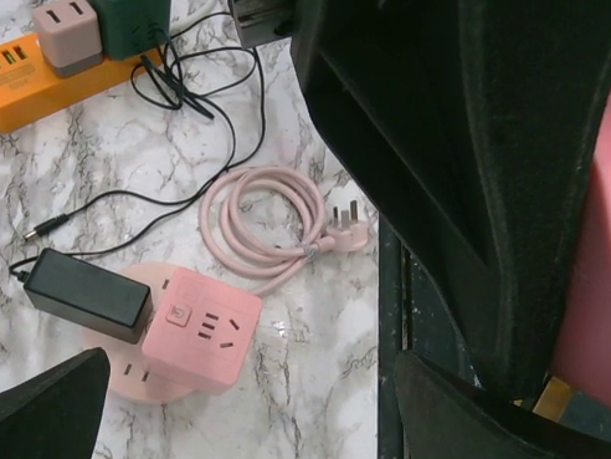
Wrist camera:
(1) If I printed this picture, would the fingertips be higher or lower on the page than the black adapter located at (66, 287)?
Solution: lower
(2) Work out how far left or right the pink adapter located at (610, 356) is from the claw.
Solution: 6 cm right
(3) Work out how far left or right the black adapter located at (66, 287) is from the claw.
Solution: 12 cm left
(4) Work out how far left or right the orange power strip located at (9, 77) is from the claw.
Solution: 19 cm left
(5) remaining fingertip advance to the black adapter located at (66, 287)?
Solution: around 11 cm
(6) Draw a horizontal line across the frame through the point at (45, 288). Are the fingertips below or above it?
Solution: below
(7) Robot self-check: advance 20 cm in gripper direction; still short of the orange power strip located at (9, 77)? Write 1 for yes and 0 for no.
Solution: 1
